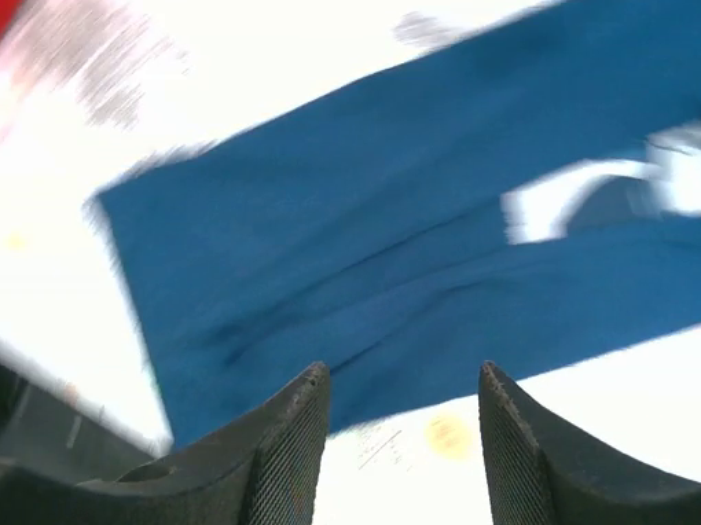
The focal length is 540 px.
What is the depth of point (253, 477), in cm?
7.7
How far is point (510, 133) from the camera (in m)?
0.346
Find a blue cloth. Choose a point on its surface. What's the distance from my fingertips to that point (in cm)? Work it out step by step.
Where the fingertips would meet: pixel (402, 375), depth ≈ 14.9 cm
Blue cloth: pixel (334, 237), depth ≈ 34.7 cm
Ahead = object depth - fingertip depth = 34.7 - 14.9 = 19.8 cm
Right of the fingertips ≈ -4.5 cm
Down from the fingertips ≈ -6.3 cm
Total distance = sqrt(ahead^2 + right^2 + down^2) = sqrt(19.8^2 + (-4.5)^2 + (-6.3)^2) = 21.3 cm
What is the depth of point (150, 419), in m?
0.356
